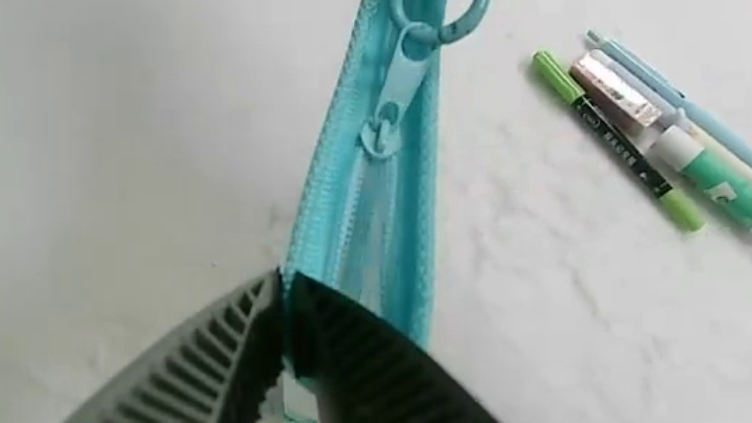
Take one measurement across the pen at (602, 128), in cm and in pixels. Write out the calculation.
Physical size ≈ 13.0 cm
Edges: (534, 56), (698, 228)
Size in pixels = √((698 − 534)² + (228 − 56)²) = 238 px
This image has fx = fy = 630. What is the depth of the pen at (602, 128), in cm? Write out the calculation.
Distance = focal length × physical size / size in pixels = 630 × 13.0 / 238 = 34.4 cm
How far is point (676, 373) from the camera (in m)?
0.32
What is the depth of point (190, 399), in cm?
9.1
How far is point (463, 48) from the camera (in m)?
0.40
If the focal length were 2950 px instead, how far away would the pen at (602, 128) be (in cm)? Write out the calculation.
Distance = focal length × physical size / size in pixels = 2950 × 13.0 / 238 = 161.1 cm
